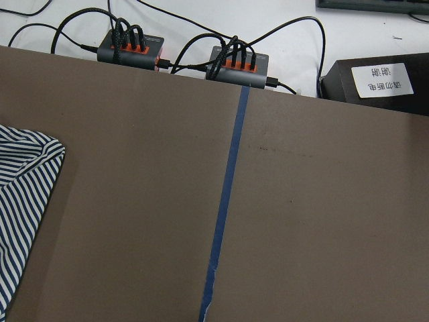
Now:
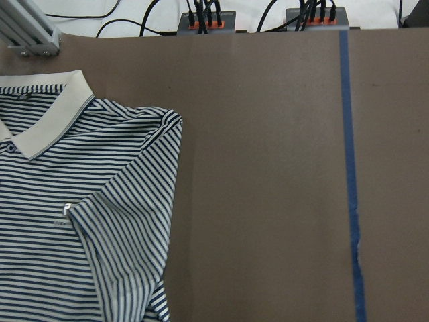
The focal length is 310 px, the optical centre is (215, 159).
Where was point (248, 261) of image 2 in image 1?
[98, 311]
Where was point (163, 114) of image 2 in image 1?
[46, 143]
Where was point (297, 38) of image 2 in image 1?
[201, 88]
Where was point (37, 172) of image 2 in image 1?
out of view
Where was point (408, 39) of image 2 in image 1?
[303, 108]
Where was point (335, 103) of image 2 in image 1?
[220, 161]
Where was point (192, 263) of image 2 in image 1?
[42, 305]
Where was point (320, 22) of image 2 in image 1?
[240, 67]
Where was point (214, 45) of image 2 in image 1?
[117, 77]
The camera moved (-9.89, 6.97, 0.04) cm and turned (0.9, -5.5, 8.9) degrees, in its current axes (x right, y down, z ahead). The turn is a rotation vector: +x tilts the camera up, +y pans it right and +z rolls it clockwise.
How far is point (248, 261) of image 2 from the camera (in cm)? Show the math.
Same point in image 1: (98, 311)
Lens distortion: small
Without the rotation = (98, 311) rotated by (-0.9, 5.5, -8.9) degrees = (154, 327)
Parallax in x = 154 - 248 = -94 px
Pixels from centre = 154 - 215 = -61 px
Depth = (focal length · move right - pixels from centre · move ahead) / parallax = (310 · (-9.89) - (-61) · 0.04) / (-94) = (-3065.9 - (-2.44)) / (-94) = -3063.46 / (-94) = 32.6 cm
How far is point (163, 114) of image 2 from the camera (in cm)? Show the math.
Same point in image 1: (46, 143)
Lens distortion: small
Without the rotation = (46, 143) rotated by (-0.9, 5.5, -8.9) degrees = (83, 171)
Parallax in x = 83 - 163 = -80 px
Pixels from centre = 83 - 215 = -132 px
Depth = (focal length · move right - pixels from centre · move ahead) / parallax = (310 · (-9.89) - (-132) · 0.04) / (-80) = (-3065.9 - (-5.28)) / (-80) = -3060.62 / (-80) = 38.3 cm
